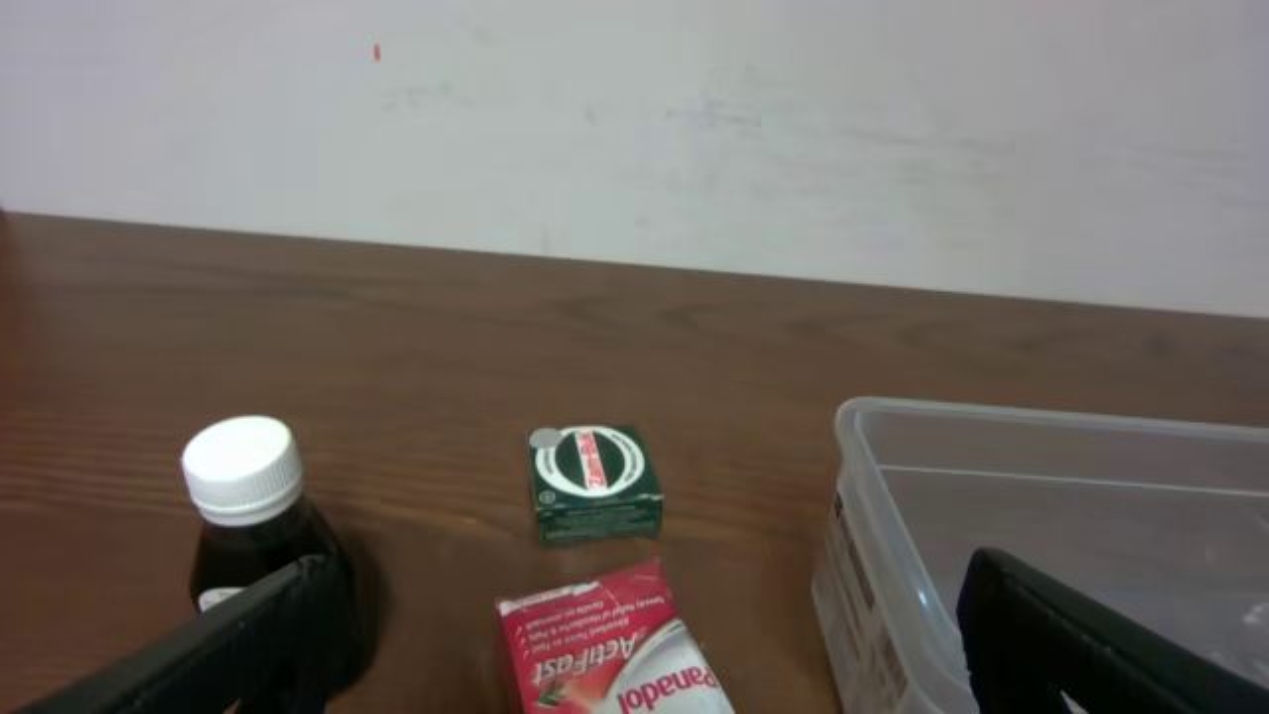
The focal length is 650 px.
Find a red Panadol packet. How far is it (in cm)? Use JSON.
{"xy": [605, 653], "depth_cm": 23.4}
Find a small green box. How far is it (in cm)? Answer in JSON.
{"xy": [597, 488], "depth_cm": 32.1}
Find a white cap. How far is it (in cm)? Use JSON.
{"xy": [240, 459], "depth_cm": 19.4}
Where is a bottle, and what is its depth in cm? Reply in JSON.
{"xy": [266, 528], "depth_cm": 20.1}
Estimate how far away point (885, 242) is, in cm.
60.8
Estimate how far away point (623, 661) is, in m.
0.231
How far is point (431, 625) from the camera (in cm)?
27.7
